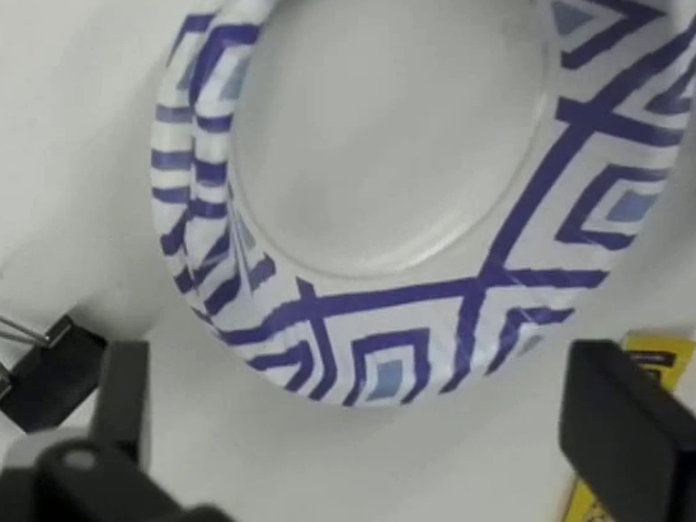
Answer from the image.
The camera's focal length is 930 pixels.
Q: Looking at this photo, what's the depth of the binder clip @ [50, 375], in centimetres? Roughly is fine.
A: 25
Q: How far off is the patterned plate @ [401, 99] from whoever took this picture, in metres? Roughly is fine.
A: 0.27
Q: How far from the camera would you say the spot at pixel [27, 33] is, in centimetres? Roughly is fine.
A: 21
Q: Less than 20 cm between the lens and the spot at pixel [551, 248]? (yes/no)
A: no
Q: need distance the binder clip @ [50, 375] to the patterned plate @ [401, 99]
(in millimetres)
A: 126
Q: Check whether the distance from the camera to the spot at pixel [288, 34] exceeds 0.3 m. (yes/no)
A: no
